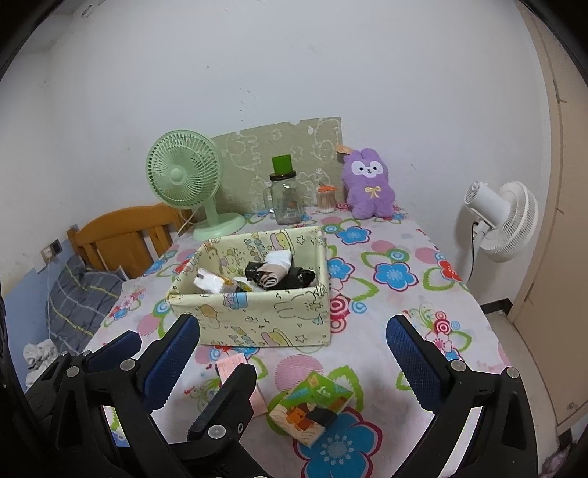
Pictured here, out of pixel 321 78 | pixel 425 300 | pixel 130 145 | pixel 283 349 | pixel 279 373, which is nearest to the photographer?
pixel 279 373

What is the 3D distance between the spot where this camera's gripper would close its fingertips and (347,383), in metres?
0.15

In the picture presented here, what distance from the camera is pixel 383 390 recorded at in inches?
7.84

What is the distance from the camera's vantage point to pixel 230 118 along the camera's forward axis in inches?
24.02

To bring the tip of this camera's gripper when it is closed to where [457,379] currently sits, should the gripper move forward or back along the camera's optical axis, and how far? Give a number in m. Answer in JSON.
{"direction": "back", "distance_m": 0.077}

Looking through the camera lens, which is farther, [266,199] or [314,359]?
[266,199]

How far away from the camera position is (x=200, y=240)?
62.7 centimetres

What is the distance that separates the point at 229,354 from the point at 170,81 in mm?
838

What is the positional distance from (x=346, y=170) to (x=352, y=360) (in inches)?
20.51

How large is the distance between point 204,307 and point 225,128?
61.2 cm

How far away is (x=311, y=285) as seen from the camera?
320 millimetres

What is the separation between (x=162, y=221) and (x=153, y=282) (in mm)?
396

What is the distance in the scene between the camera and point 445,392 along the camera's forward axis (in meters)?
0.05

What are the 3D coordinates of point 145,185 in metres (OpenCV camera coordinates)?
(-0.580, -0.261, 0.731)

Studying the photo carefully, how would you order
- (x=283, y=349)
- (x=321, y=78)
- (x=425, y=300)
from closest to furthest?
(x=283, y=349)
(x=425, y=300)
(x=321, y=78)

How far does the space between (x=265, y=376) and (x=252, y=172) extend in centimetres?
62.2

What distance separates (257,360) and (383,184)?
53.0cm

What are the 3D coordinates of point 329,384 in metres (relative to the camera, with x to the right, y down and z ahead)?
(0.037, 0.133, 0.199)

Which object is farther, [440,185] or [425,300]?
[440,185]

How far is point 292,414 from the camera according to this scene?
0.17 m

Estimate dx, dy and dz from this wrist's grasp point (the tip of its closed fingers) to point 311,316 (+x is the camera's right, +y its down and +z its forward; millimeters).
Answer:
(20, 34, 111)

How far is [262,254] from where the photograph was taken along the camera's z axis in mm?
373

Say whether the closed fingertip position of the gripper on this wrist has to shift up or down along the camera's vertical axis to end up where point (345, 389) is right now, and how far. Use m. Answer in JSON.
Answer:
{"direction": "down", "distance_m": 0.099}

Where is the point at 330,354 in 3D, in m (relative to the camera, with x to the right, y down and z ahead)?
(0.047, 0.126, 0.257)

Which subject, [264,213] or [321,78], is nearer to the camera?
[321,78]

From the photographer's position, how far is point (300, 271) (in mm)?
319

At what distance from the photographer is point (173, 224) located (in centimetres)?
80.1
